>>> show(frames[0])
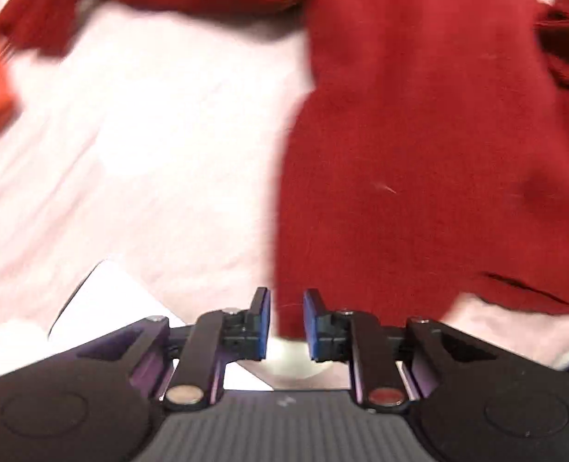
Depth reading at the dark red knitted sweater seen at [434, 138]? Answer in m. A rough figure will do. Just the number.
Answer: 0.25
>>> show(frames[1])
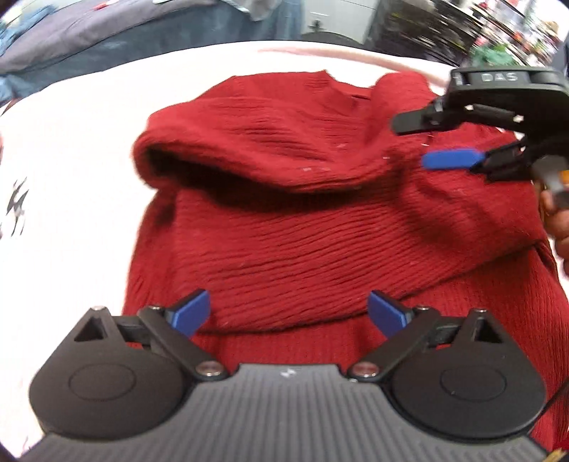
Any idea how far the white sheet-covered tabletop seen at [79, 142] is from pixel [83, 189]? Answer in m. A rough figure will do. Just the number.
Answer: 0.09
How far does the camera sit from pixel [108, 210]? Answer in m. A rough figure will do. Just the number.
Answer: 0.22
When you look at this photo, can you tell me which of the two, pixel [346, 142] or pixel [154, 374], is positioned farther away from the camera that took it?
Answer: pixel [346, 142]
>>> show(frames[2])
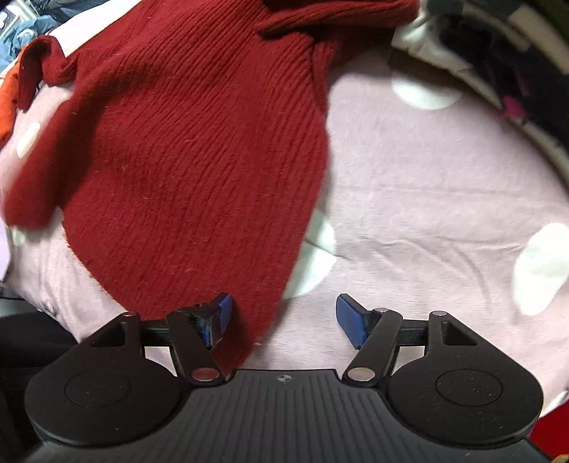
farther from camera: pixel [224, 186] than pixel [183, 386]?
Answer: Yes.
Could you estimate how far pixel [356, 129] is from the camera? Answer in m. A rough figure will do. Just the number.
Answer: 0.17
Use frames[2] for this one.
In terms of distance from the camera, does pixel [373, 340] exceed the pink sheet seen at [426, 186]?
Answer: No.
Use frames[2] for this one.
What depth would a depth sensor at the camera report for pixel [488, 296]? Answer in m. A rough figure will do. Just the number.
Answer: 0.14
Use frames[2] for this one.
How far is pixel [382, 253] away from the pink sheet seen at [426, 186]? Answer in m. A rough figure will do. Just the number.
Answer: 0.06
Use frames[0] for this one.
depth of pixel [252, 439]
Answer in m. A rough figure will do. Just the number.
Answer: 0.05
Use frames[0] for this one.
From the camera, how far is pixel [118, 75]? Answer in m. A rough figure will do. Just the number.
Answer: 0.23
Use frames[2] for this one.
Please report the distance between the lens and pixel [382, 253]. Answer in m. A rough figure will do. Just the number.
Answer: 0.16
